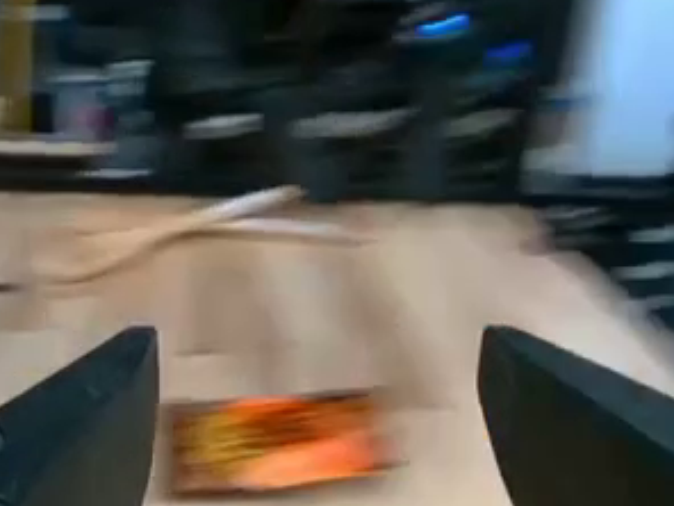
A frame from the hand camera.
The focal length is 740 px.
Q1. Say whether the point at 625,409 is located less than 6 inches from the camera that shot this. Write 1 for yes and 0 for no.
A1. 1

Q2. Could you estimate how far the point at 559,411 is from the camera? Round it.
A2. 3 inches

Q3. When you look at this picture and think about how far things are from the camera, which would you say is nearer, the point at 160,279 or the point at 565,133?
A3. the point at 160,279

